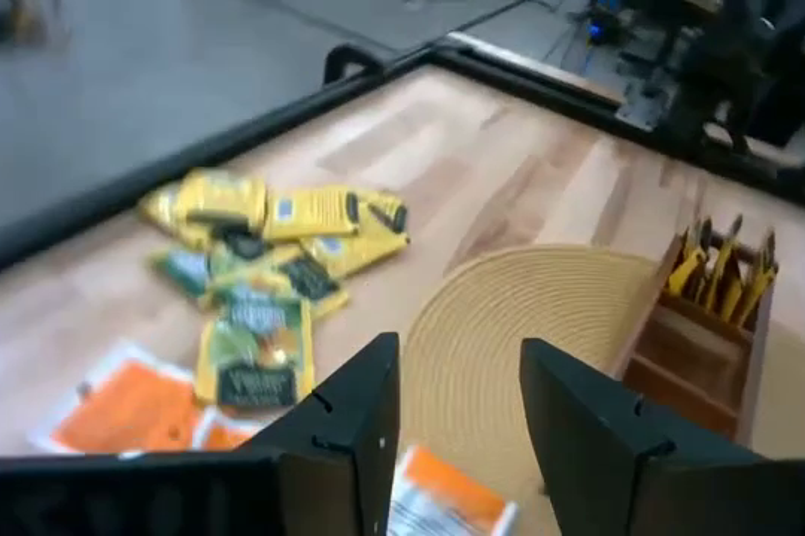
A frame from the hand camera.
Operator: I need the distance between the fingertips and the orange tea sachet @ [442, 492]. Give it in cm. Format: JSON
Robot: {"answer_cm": 16.4}
